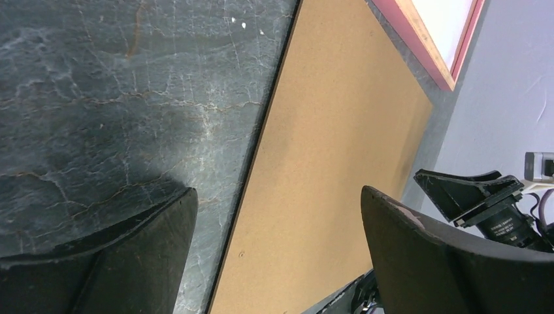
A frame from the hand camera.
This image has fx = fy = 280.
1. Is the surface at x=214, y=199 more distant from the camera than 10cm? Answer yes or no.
yes
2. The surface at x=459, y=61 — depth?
49.7cm
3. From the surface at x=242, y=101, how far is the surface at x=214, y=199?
6.0cm
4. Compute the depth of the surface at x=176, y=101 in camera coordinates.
13.2cm
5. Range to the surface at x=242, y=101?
16.2cm
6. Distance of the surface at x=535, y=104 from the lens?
62.8cm
